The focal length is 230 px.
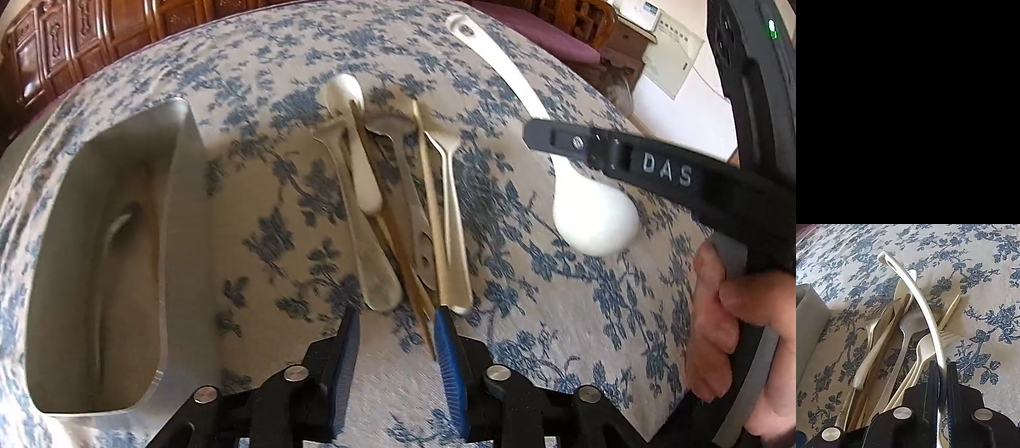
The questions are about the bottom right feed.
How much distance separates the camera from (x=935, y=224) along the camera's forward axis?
387 mm

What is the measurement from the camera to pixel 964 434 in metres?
0.074

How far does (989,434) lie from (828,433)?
5.6cm

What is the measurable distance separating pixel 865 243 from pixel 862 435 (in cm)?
44.0

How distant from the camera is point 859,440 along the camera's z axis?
7.9 cm

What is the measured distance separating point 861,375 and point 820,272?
322 mm

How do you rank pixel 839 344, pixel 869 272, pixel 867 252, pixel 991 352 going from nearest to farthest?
1. pixel 991 352
2. pixel 839 344
3. pixel 869 272
4. pixel 867 252

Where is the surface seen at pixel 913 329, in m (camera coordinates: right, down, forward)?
(0.005, -0.006, 0.227)

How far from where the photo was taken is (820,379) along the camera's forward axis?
0.806 ft

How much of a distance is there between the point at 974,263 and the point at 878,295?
0.436 ft

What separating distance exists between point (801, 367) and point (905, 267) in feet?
0.658

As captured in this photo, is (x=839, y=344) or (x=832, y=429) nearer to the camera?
(x=832, y=429)

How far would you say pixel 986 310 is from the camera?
0.704 feet

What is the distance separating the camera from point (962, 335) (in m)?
0.207

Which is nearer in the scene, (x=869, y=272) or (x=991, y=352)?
(x=991, y=352)

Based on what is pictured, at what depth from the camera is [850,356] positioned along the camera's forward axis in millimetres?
250

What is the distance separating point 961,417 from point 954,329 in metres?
0.142

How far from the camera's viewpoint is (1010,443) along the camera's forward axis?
63 millimetres

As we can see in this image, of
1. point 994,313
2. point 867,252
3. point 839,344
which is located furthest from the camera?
point 867,252

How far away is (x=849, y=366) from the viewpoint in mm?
240

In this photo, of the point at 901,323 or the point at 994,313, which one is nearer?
the point at 994,313

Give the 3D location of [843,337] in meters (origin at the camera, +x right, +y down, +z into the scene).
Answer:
(-0.080, 0.002, 0.275)

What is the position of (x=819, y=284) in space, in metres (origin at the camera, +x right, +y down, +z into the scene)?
(-0.171, -0.093, 0.405)
